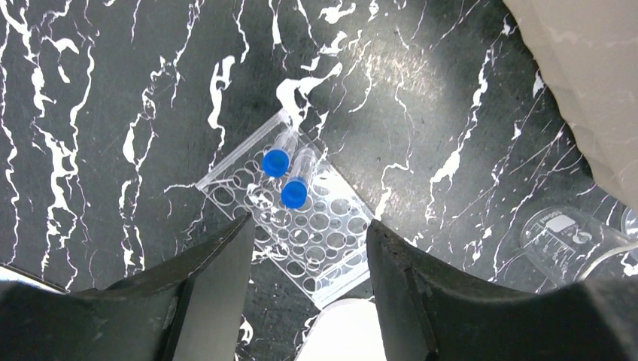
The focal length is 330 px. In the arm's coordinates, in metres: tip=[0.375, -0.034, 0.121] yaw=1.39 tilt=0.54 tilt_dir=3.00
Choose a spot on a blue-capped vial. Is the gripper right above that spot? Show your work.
Blue-capped vial: pixel (296, 188)
Spot straight below the gripper: (312, 165)
Offset right in the image ≈ -0.007 m
Offset up in the image ≈ 0.011 m (measured in the arm's xy plane; from this camera angle, the point appears below the landing spot)
Image right, in the arm's axes = (cos(yaw), sin(yaw)) = (cos(1.39), sin(1.39)) = (0.180, 0.984)
Image up, in the arm's axes = (-sin(yaw), cos(yaw)) = (-0.984, 0.180)
Move = offset right × image right + offset up × image up = -0.007 × (0.180, 0.984) + 0.011 × (-0.984, 0.180) = (-0.012, -0.005) m
Target = tip + move = (0.375, -0.034) + (-0.012, -0.005) = (0.363, -0.039) m
Distance to move = √((-0.012)² + (-0.005)²) = 0.013 m
Lined up (within 0.02 m)? 0.013 < 0.02, so yes
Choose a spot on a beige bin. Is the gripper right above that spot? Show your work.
Beige bin: pixel (578, 33)
Spot straight below the gripper: (312, 165)
Offset right in the image ≈ 0.169 m
Offset up in the image ≈ 0.090 m
Image right, in the arm's axes = (cos(yaw), sin(yaw)) = (cos(1.39), sin(1.39)) = (0.180, 0.984)
Image up, in the arm's axes = (-sin(yaw), cos(yaw)) = (-0.984, 0.180)
Move = offset right × image right + offset up × image up = 0.169 × (0.180, 0.984) + 0.090 × (-0.984, 0.180) = (-0.058, 0.182) m
Target = tip + move = (0.375, -0.034) + (-0.058, 0.182) = (0.317, 0.148) m
Distance to move = √((-0.058)² + 0.182²) = 0.191 m
Lined up (within 0.02 m)? 0.191 ≥ 0.02, so no
